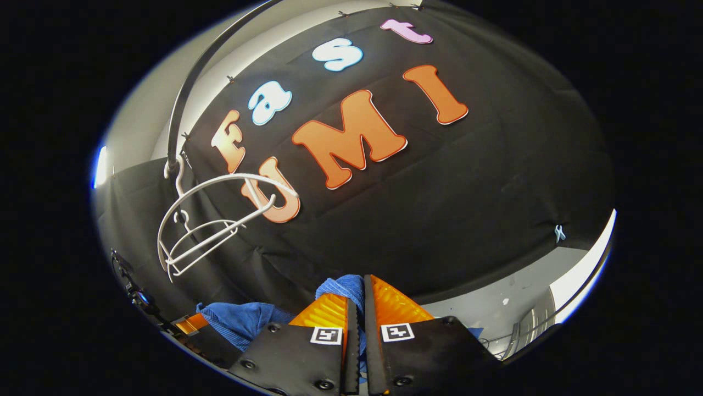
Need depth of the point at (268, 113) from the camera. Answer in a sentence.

It's about 63.6 cm away.

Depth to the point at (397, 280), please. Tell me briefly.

Approximately 83.3 cm.

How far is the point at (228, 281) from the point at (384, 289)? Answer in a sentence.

The distance is about 117.8 cm.

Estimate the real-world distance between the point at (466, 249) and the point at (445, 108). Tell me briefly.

Approximately 72.1 cm.

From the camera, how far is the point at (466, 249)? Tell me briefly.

Approximately 70.2 cm.

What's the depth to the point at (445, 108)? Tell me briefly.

Depth: 50.8 cm.

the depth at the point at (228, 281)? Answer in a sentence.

The camera is 80.2 cm from the point at (228, 281).

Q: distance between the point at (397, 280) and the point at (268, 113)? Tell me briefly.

Estimated: 113.4 cm.

